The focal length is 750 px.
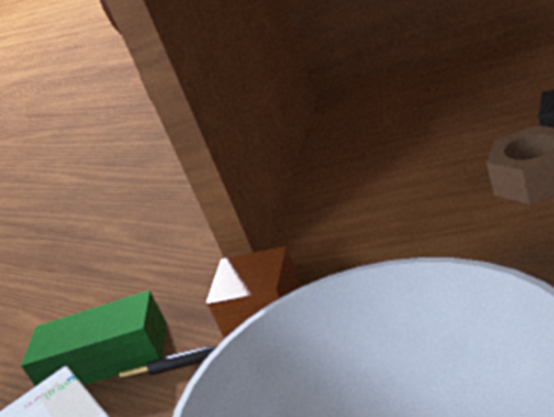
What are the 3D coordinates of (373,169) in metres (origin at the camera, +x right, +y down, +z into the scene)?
(0.059, -0.024, 0.476)

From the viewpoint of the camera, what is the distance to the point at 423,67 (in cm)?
58.5

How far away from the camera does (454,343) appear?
0.314 m

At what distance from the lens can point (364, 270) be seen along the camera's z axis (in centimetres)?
32.4

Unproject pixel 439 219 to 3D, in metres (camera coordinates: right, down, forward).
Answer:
(0.085, 0.006, 0.404)

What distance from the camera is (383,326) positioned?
32.7cm

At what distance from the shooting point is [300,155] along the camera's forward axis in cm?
52.9

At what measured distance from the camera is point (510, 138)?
0.408 meters

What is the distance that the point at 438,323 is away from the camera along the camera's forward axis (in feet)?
1.043

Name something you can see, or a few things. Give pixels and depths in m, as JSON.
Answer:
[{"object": "nut", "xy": [536, 172], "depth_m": 0.380}, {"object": "plug", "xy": [171, 363], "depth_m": 0.395}]

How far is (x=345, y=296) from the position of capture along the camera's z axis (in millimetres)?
328

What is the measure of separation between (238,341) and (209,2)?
0.674 feet
